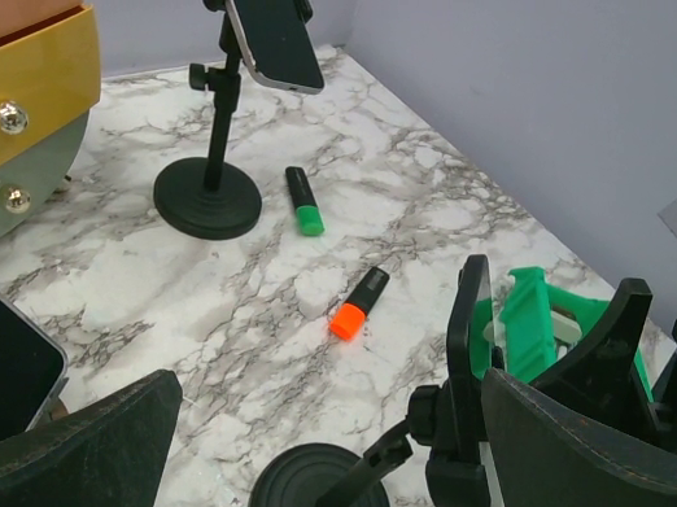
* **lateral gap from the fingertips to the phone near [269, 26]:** left by 2.1 inches
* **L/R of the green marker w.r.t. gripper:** left
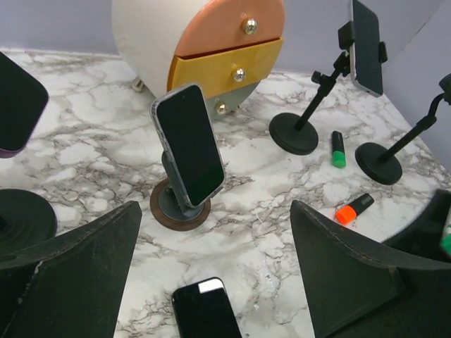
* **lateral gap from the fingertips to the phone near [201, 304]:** left by 1.1 inches
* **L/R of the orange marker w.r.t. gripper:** right
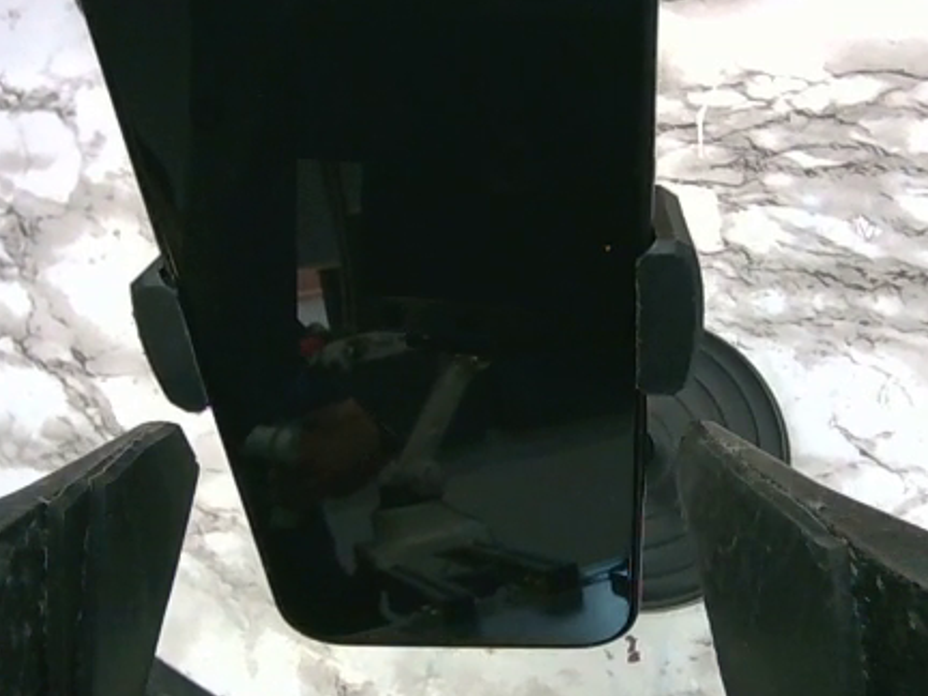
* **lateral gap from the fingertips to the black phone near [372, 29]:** left by 0.2 inches
